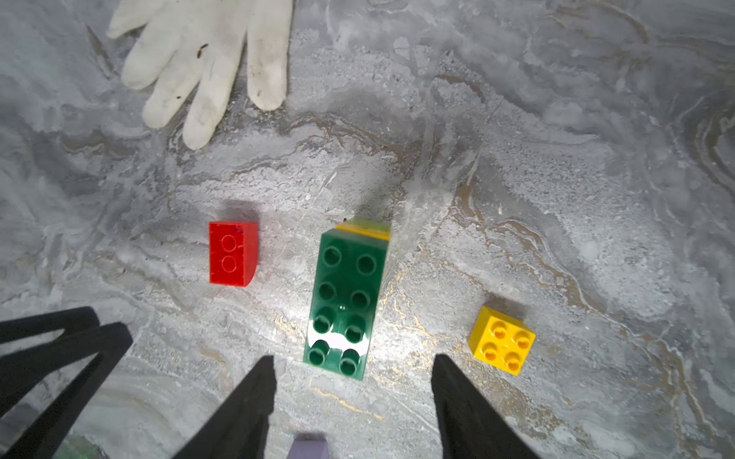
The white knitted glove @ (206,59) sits 21.8 cm from the camera.
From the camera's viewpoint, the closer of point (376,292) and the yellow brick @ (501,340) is point (376,292).
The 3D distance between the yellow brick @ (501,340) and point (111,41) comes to 40.3 cm.
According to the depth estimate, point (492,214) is 19.8 cm from the camera.
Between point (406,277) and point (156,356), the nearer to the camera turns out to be point (406,277).
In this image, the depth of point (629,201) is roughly 18.4 cm.
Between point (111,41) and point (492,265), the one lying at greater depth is point (111,41).
